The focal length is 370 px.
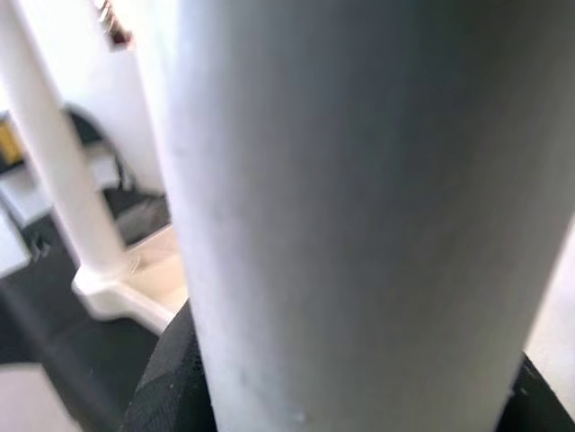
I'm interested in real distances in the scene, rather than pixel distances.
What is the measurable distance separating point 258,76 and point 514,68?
0.028m

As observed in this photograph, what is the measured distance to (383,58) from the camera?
39 mm

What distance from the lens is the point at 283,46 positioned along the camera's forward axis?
40 mm

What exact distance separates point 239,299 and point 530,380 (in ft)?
0.178

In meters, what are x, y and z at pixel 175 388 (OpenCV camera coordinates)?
(-0.019, 0.030, 0.062)

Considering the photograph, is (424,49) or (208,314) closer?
(424,49)

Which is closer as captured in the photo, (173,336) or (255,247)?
(255,247)

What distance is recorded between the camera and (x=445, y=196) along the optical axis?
0.044 metres

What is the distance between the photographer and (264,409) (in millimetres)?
63

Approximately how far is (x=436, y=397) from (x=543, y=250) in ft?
0.106

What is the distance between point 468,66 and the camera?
39 millimetres

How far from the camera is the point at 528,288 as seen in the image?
68mm

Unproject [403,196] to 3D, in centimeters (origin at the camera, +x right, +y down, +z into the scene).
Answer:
(1.4, -0.2, 4.3)

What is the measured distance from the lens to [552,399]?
62 millimetres

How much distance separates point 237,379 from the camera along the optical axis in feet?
0.206

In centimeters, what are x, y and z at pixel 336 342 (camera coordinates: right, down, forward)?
(0.7, 1.9, 5.3)

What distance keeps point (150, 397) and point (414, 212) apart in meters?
0.052

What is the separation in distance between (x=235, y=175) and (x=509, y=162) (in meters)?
0.034

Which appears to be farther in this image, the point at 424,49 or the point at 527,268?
the point at 527,268

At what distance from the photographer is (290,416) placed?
2.44 inches
